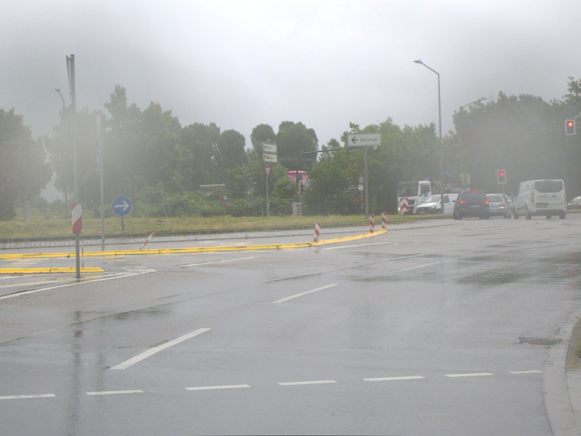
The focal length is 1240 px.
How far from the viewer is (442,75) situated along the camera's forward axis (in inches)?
1780

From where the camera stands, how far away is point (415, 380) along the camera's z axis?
9970 mm

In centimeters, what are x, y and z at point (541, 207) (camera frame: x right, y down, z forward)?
(1260, -52, 6245)

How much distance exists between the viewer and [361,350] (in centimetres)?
4578

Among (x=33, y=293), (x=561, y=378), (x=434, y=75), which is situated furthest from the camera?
(x=434, y=75)

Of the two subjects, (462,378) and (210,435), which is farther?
(462,378)

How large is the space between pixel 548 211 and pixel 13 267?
44206 mm

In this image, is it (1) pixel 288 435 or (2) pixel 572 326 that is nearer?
(1) pixel 288 435

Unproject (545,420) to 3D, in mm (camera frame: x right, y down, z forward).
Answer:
(1702, 1341, 8299)

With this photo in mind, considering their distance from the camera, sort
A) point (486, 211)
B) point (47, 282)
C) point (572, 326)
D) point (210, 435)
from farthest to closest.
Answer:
point (486, 211) → point (47, 282) → point (572, 326) → point (210, 435)

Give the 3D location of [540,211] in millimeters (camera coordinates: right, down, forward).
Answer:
(12631, -329, 62910)

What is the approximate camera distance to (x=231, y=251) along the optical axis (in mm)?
28298

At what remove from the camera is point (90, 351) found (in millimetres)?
20951

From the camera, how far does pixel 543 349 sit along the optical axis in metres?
12.1

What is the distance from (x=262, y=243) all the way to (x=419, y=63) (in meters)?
15.9

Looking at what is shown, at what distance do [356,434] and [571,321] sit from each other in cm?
681

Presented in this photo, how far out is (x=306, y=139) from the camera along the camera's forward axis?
45.8 metres

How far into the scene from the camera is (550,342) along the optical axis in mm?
12627

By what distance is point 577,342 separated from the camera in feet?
40.8

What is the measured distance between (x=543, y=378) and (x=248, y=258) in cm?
1526

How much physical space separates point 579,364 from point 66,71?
39.8 ft

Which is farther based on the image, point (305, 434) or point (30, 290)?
point (30, 290)

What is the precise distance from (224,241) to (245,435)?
80.8 ft
